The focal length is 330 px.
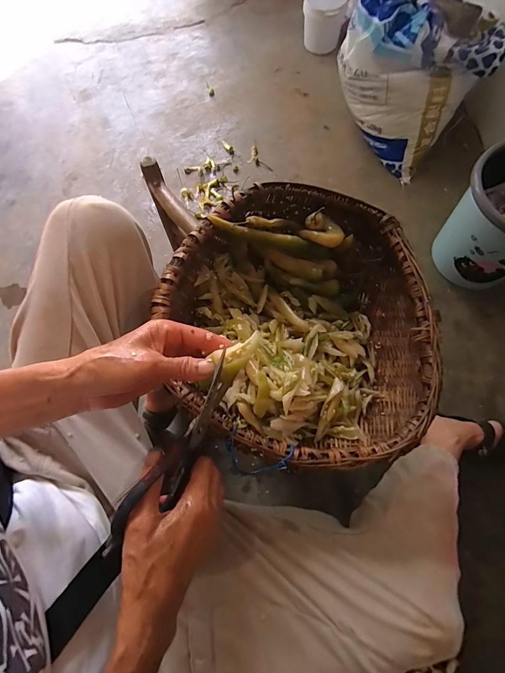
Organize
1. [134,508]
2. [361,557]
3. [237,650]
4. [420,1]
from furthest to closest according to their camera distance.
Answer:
[420,1] → [361,557] → [237,650] → [134,508]

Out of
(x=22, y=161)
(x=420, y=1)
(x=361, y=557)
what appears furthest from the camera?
(x=22, y=161)

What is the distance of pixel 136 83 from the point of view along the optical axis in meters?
1.101

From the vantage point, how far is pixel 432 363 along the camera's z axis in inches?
15.61

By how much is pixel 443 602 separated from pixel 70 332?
53.0 cm

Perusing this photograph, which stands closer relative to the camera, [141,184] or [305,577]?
[305,577]

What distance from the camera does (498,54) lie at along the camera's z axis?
2.413 ft

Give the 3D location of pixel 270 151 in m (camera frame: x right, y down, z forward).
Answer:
(0.059, -0.595, 1.040)

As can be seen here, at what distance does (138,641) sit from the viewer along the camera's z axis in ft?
0.850

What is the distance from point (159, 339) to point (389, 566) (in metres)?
0.390

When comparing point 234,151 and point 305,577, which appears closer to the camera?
point 305,577

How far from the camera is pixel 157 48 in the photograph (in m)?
1.135

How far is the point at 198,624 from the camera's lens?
37.5 cm

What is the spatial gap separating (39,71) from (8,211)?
1.744 ft

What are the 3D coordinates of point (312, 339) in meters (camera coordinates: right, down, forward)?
(0.085, 0.004, 0.473)

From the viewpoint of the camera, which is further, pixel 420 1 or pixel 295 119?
pixel 295 119

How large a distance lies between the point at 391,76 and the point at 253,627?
3.720 feet

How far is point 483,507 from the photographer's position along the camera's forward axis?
75.7 centimetres

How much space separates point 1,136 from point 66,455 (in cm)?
117.7

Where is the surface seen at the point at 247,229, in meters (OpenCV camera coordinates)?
(-0.007, -0.149, 0.455)

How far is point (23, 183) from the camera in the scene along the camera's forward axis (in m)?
0.996

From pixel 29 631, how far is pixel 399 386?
1.461 ft

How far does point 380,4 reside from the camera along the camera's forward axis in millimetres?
780
